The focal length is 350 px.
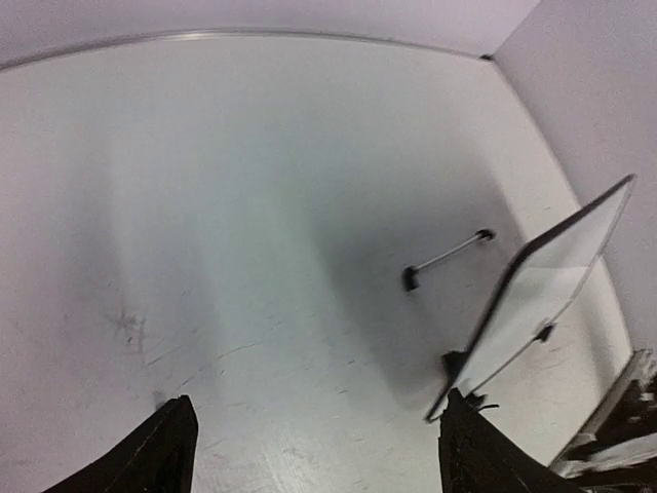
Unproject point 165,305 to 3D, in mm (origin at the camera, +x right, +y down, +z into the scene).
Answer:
(-132, 56, 277)

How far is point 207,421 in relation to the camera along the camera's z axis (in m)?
0.252

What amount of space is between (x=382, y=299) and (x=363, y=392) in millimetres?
95

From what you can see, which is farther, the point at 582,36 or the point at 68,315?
the point at 582,36

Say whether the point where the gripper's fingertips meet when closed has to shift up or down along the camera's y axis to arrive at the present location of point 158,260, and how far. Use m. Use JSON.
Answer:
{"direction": "up", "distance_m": 0.034}

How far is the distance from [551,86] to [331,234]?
2.058ft

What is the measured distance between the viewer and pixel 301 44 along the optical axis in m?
0.465

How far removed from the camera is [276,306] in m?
0.309

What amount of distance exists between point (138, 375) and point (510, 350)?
34.7cm

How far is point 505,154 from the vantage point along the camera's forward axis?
528mm

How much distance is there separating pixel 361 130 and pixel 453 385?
0.317 m

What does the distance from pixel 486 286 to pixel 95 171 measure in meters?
0.461

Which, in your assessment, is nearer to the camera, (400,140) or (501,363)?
(501,363)

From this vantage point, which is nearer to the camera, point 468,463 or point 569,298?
point 468,463

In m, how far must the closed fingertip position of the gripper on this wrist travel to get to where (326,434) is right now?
0.220

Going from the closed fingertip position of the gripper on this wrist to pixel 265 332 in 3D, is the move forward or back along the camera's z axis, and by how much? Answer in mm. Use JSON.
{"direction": "forward", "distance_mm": 203}

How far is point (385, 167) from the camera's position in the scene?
415 millimetres

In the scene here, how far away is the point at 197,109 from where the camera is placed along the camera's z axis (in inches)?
14.30

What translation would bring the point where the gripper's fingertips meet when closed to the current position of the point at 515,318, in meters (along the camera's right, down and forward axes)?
(0.147, 0.007, 0.137)

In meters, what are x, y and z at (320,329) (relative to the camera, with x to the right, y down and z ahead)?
(0.001, 0.081, 0.314)

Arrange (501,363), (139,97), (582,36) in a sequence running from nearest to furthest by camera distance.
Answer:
(501,363) < (139,97) < (582,36)

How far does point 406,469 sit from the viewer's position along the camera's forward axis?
0.930 ft

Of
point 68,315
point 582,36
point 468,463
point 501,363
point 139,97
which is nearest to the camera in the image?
point 468,463

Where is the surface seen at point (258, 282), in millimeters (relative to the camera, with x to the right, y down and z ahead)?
(-56, 39, 312)

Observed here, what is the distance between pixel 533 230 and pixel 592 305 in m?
0.192

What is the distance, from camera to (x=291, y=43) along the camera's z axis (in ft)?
1.507

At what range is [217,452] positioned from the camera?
0.243m
